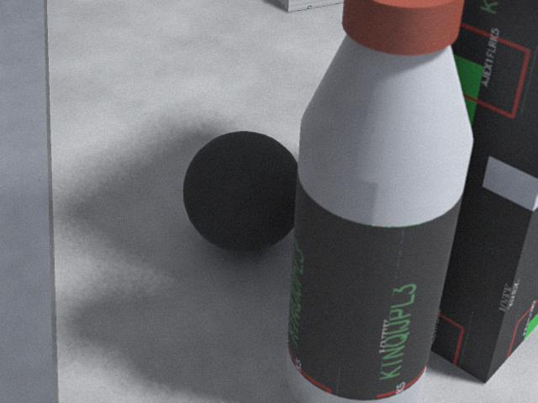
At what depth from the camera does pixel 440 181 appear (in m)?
0.244

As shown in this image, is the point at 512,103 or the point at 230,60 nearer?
the point at 512,103

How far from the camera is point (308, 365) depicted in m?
0.298

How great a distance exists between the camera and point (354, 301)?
0.269 m

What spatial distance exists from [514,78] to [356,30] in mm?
53

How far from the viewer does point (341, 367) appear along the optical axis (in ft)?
0.948

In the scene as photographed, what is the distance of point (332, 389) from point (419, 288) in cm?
5.1

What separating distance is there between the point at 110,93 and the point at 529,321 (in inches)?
9.27

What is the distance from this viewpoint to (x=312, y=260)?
0.271 meters

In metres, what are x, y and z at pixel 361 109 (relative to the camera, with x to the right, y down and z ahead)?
(0.024, -0.024, 0.236)

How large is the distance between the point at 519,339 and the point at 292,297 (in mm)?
94

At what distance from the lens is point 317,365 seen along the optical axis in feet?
0.967

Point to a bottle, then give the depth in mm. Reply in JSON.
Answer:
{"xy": [377, 204], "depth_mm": 245}

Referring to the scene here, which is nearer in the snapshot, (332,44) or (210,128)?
(210,128)

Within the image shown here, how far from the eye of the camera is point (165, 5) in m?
0.530

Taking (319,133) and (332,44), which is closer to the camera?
(319,133)

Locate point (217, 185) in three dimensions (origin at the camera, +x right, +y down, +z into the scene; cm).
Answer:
(-1.9, -0.6, 34.1)

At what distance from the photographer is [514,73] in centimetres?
25.2
